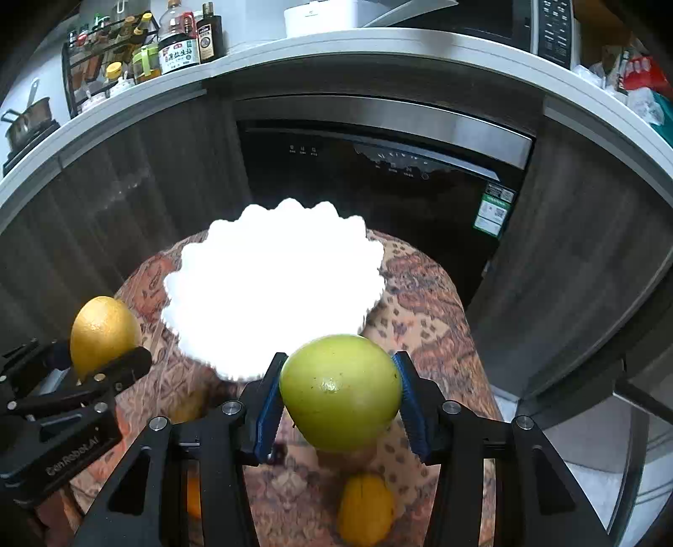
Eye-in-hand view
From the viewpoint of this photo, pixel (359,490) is 0.18 m away.
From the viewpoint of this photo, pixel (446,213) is 0.40 m away.
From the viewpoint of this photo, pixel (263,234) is 0.39 m away.
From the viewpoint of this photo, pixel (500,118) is 0.24 m away.
